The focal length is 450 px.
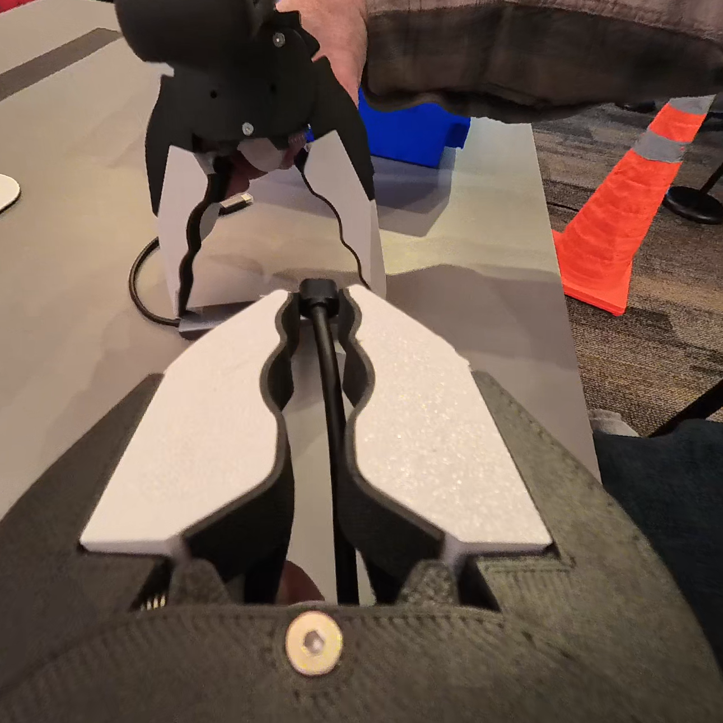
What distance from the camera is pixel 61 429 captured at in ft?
0.744

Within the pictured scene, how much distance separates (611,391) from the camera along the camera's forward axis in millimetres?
1277

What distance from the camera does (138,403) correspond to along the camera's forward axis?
8.3 centimetres

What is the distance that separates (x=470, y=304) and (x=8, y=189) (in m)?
0.380

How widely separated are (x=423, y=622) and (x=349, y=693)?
0.036 ft

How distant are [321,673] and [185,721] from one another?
0.014 metres

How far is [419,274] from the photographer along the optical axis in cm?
35.2

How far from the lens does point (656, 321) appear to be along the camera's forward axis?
1.499 metres

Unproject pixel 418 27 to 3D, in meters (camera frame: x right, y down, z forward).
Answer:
(0.032, -0.202, 0.261)

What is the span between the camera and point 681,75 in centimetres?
29.9

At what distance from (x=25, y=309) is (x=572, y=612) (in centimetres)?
32.6

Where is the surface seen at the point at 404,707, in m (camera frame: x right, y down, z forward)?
(0.004, 0.034, 0.048)

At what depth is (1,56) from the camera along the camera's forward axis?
481 millimetres

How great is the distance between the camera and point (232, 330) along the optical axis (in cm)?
10.4

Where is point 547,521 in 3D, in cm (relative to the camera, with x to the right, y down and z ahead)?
(2.6, 2.3, 7.0)

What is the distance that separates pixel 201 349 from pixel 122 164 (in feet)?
1.261

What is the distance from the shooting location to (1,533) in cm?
6.1
